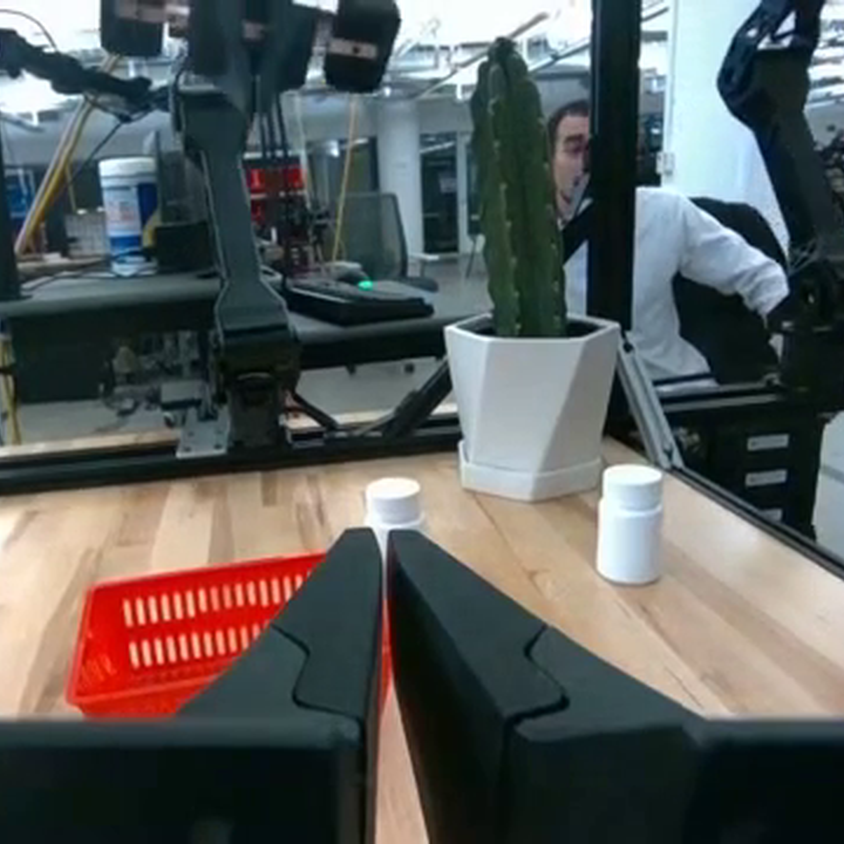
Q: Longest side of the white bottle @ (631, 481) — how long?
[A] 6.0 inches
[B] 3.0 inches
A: B
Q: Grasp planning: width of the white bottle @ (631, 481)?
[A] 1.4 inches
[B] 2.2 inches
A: A
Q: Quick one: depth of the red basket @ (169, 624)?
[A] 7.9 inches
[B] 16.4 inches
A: B
